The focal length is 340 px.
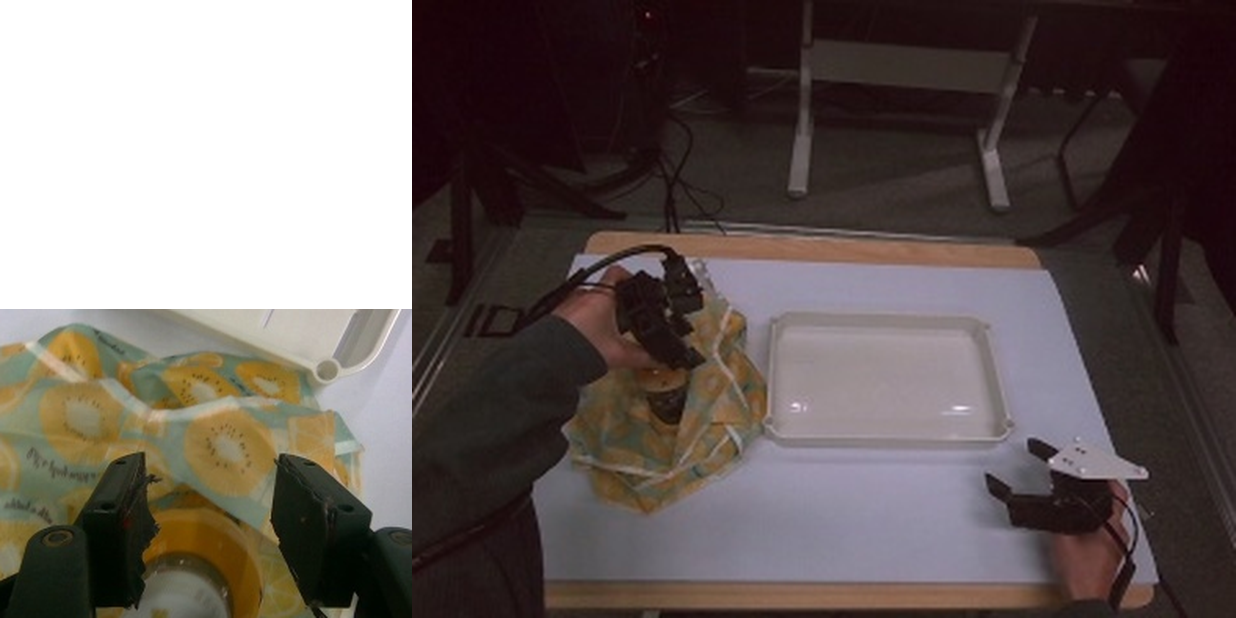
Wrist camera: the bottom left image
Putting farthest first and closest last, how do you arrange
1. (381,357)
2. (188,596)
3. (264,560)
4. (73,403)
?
(381,357), (264,560), (73,403), (188,596)

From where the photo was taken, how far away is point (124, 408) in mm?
170

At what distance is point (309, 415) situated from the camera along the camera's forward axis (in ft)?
0.643

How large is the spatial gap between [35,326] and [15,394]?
12.0 centimetres

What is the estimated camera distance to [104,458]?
0.177 meters

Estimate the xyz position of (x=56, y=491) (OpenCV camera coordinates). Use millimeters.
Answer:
(-80, 15, 177)

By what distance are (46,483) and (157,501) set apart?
0.194 feet

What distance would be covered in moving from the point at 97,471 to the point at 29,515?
0.055 m

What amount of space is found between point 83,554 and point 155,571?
0.087 ft

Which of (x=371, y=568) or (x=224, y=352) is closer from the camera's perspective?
(x=371, y=568)

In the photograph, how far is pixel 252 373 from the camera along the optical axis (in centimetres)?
23.0

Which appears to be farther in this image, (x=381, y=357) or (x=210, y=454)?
(x=381, y=357)

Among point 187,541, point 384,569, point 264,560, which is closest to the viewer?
point 384,569

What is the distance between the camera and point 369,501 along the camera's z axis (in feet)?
0.818

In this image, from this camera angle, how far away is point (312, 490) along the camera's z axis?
3.37 inches

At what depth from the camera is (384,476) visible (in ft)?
0.817

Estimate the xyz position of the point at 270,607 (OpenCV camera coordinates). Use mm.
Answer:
(38, 86, 204)

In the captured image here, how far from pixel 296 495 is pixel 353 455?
0.147 meters

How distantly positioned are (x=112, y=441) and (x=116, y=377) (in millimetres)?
40

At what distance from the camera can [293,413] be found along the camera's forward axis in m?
0.194

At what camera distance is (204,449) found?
17.5 centimetres

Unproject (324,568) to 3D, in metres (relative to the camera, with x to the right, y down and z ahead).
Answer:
(0.026, 0.024, 0.078)

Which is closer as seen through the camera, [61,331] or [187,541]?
[187,541]
